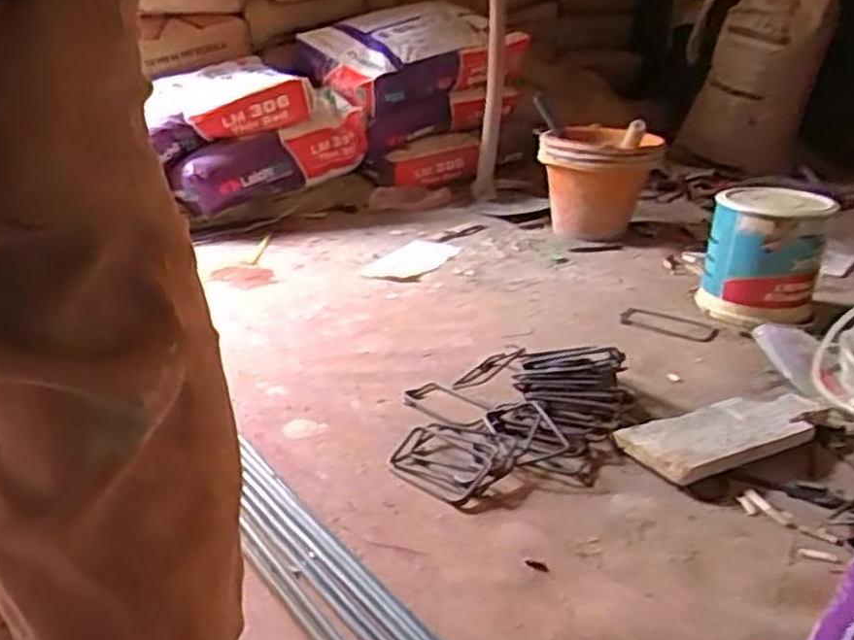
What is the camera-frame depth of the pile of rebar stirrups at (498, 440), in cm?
98.3
